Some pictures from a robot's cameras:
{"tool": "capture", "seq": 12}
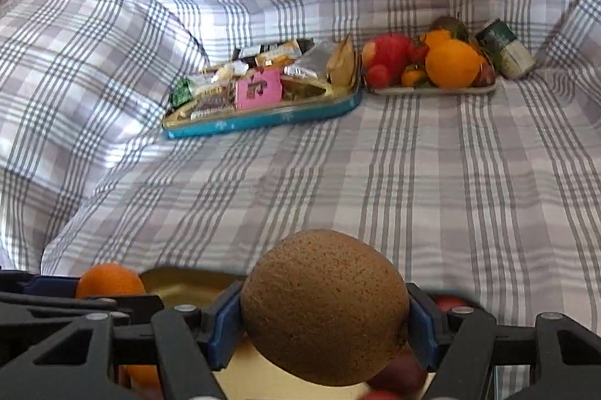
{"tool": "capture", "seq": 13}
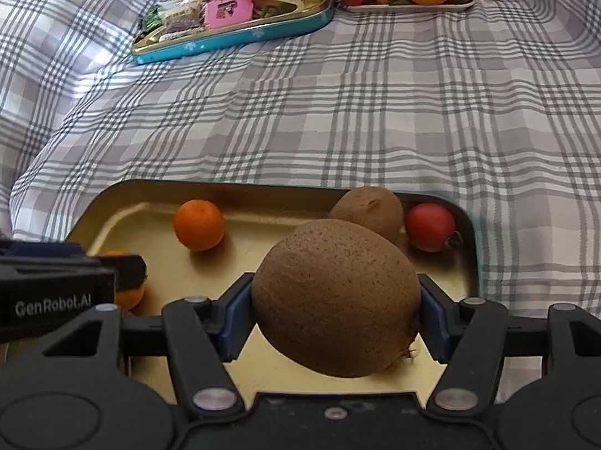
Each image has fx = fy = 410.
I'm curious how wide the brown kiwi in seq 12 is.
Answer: About 50 millimetres across.
